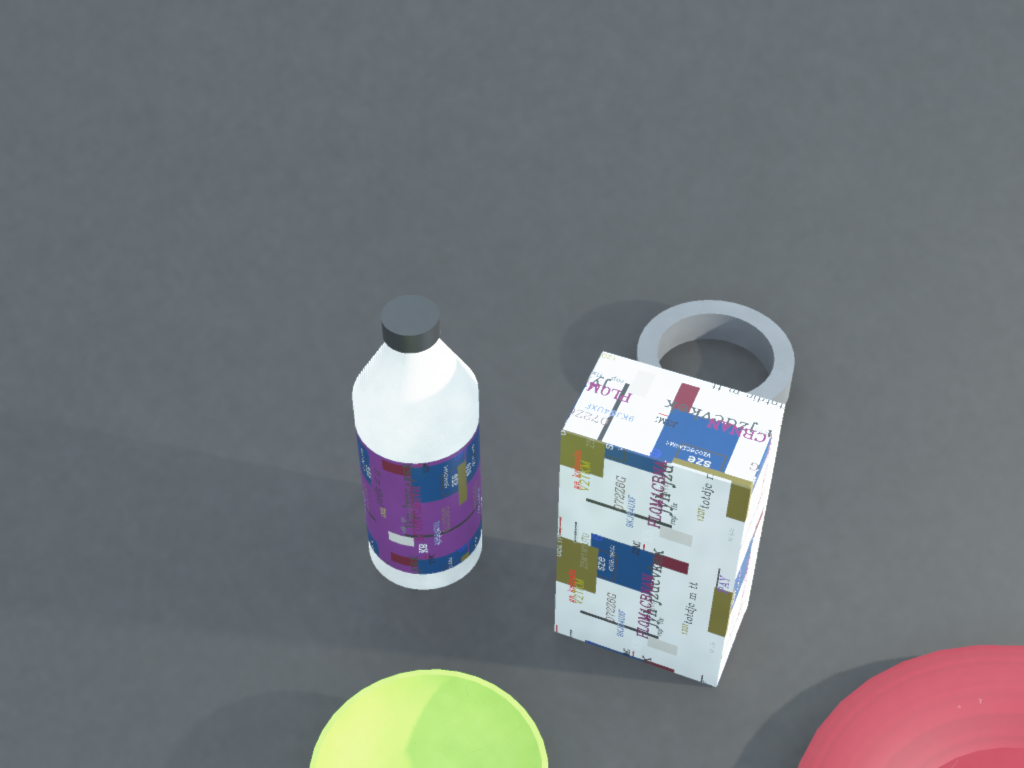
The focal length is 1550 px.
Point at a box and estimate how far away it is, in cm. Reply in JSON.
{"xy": [661, 514], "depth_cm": 77.9}
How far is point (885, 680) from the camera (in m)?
0.85
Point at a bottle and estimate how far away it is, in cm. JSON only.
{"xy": [419, 451], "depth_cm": 82.2}
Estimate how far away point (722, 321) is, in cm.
104.0
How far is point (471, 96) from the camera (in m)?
1.24
